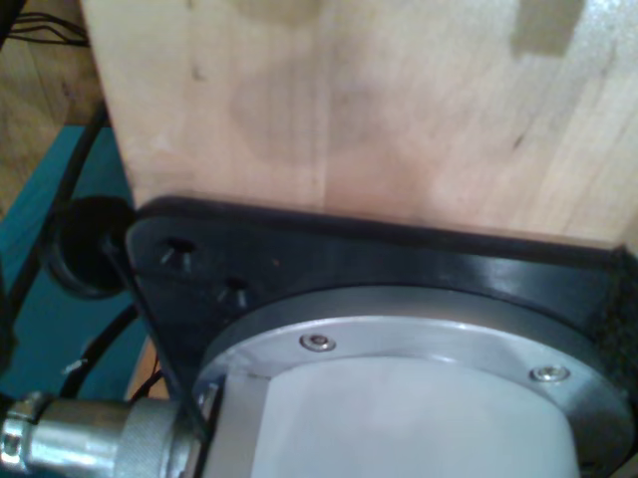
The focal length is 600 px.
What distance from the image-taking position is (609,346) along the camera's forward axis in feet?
0.425

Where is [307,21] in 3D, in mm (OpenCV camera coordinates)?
(-1, -36, 99)

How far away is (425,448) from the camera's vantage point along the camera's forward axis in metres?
0.124

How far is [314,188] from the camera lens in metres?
0.126

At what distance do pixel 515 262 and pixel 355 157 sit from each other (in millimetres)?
40

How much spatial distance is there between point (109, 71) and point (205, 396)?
3.25 inches

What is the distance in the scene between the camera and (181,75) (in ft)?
0.360

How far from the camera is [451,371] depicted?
13.7 cm

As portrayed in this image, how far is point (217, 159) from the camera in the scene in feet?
0.406

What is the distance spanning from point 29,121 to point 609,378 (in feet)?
3.784

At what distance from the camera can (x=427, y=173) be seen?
0.392 feet

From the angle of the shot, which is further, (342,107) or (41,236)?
(41,236)

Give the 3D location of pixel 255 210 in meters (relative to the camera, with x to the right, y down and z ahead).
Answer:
(-0.013, -0.007, 0.132)

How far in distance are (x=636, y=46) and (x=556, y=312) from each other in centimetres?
6.1

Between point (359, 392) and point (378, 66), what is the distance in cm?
7.0

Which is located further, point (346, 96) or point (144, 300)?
point (144, 300)

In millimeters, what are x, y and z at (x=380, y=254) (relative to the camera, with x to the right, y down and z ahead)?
(14, 2, 129)

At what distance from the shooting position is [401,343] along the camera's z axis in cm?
13.8

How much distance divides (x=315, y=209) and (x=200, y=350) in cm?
5.2

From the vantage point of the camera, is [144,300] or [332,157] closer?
[332,157]

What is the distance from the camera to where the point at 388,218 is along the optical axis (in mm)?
130
